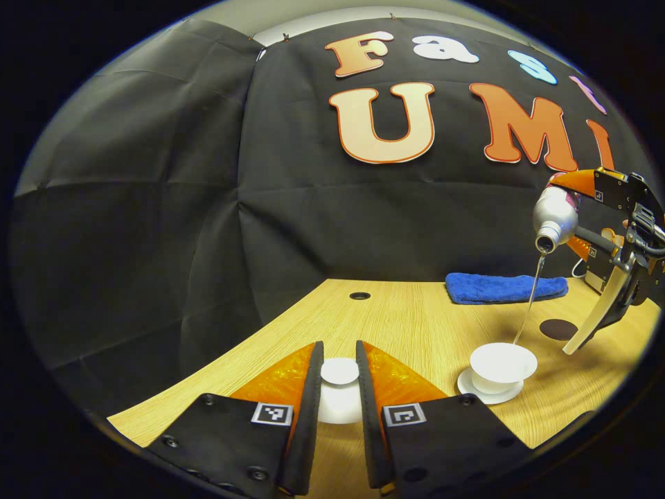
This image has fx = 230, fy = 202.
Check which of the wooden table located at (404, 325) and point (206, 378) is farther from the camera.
wooden table located at (404, 325)

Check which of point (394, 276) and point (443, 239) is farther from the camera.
point (394, 276)

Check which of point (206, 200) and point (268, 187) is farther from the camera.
point (268, 187)

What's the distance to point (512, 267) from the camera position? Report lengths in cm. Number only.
52.1

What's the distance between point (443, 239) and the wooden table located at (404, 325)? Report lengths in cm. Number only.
33.1

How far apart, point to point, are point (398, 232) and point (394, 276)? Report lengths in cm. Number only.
16.3

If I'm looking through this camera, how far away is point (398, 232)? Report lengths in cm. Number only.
63.8

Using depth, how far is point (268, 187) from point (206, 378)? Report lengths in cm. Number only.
60.9

